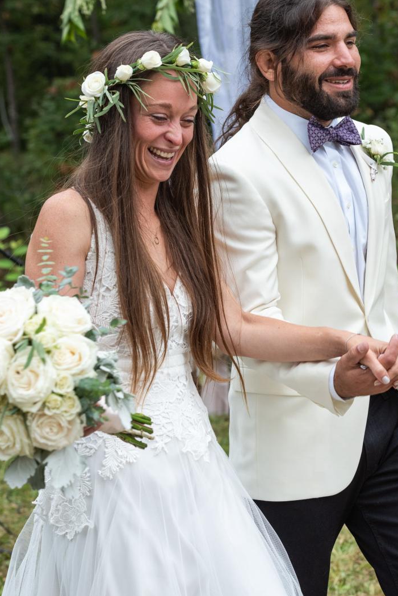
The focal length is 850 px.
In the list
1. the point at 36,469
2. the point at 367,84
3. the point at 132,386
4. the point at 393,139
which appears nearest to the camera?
the point at 36,469

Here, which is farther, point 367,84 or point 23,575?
point 367,84

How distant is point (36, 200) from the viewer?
2343 mm

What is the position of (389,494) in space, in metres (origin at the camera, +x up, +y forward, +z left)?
(-0.55, 2.39, -0.53)

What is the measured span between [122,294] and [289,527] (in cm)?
83

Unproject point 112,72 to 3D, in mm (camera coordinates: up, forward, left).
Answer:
(591, 2205, 226)

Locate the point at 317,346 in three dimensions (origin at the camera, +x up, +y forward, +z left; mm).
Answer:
(-125, 2190, -304)

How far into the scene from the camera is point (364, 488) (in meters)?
2.44

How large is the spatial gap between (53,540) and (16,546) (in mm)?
249

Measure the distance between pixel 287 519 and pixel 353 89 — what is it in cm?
122

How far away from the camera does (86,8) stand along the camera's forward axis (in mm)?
5658

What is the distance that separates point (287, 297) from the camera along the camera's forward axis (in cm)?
237

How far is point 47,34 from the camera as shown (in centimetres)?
1762

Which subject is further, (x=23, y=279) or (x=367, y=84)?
(x=367, y=84)

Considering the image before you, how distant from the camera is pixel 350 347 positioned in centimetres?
211

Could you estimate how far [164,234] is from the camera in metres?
2.31

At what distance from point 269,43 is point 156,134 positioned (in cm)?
56

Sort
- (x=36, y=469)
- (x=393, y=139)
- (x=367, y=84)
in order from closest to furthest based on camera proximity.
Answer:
(x=36, y=469)
(x=393, y=139)
(x=367, y=84)

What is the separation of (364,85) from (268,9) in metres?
10.9

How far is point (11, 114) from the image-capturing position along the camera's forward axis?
1629 cm

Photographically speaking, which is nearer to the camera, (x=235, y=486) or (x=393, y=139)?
(x=235, y=486)

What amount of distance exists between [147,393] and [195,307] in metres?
0.26

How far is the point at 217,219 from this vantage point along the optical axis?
7.89 feet
